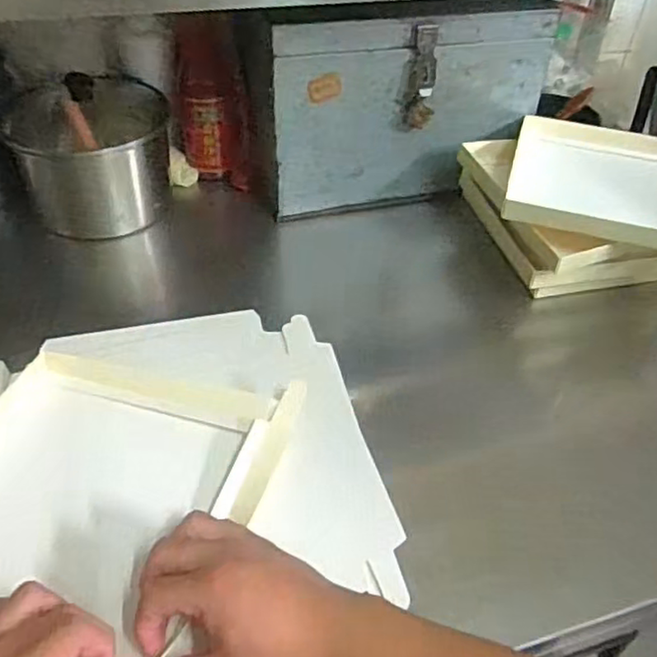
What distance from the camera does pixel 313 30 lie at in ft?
2.223

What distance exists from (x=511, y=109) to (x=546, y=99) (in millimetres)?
275

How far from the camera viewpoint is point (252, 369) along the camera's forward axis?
0.623 meters

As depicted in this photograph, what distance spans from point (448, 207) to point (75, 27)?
0.533m

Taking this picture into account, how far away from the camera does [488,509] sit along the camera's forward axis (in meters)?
1.064

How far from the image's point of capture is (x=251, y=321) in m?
0.680

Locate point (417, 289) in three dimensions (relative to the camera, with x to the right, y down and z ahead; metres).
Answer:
(0.139, -0.061, 0.992)

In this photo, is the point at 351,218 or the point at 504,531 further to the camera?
the point at 504,531

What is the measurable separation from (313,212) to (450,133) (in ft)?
0.662

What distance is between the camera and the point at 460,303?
0.972m

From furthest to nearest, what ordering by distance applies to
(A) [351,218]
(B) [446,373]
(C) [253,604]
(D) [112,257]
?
(B) [446,373], (A) [351,218], (D) [112,257], (C) [253,604]

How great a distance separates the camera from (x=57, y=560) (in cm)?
49.4

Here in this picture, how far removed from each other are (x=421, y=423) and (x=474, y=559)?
234 millimetres

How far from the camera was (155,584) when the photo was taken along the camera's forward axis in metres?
0.435

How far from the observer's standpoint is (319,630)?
41.1 cm

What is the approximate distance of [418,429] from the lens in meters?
1.091

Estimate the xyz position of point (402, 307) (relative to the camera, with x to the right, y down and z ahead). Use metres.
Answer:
(0.119, -0.034, 1.018)

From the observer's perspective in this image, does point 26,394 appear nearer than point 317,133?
Yes

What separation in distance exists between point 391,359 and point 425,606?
40.5cm

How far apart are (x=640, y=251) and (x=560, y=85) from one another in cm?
44.1

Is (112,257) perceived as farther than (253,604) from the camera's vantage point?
Yes

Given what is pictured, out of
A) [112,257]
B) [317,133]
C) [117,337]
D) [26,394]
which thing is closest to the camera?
[26,394]

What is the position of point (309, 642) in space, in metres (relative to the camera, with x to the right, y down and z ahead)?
(-0.011, 0.194, 0.409)
